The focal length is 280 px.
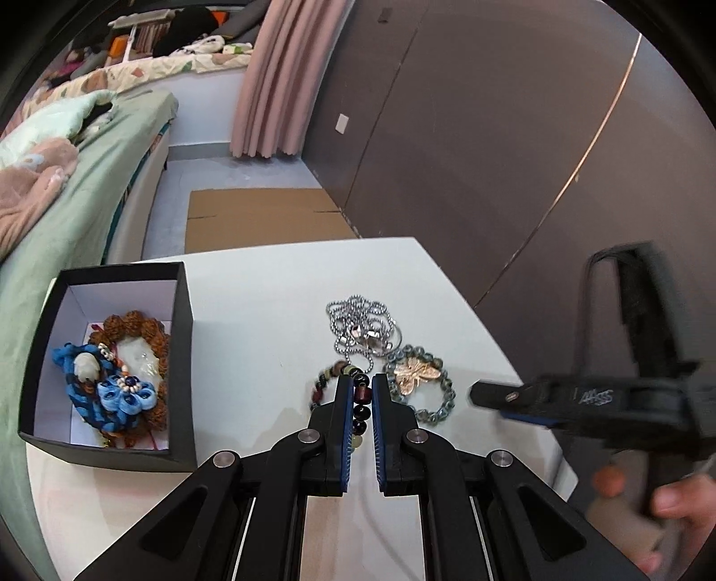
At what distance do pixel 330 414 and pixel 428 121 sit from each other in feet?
2.903

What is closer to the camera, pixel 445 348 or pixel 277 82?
pixel 445 348

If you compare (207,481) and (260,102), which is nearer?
(207,481)

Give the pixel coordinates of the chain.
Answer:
(360, 330)

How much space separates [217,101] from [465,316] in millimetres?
1611

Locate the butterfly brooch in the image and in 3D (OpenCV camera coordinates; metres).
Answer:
(414, 372), at (0.044, 0.049, 0.217)

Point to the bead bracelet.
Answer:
[361, 403]

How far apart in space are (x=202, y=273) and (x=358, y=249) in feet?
0.546

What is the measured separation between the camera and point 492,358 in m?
0.256

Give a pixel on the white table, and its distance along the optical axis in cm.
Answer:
[250,304], 21.2 cm

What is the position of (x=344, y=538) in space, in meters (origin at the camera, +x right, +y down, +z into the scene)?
(-0.009, 0.135, 0.122)

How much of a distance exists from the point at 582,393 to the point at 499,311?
23.03 inches

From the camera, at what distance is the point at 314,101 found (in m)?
1.195

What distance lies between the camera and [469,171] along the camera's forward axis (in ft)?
2.016

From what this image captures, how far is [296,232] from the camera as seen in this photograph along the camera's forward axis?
3.317 ft

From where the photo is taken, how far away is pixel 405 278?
0.964 feet

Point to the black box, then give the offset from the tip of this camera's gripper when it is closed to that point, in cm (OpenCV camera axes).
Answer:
(185,348), offset (-10.9, -1.1, 1.6)

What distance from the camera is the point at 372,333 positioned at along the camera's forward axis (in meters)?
0.233

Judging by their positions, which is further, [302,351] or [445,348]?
[445,348]

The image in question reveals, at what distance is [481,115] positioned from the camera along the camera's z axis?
1.738 feet

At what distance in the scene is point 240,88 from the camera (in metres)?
0.945

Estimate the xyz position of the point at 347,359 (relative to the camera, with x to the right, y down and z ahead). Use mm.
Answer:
(-10, 37, 208)
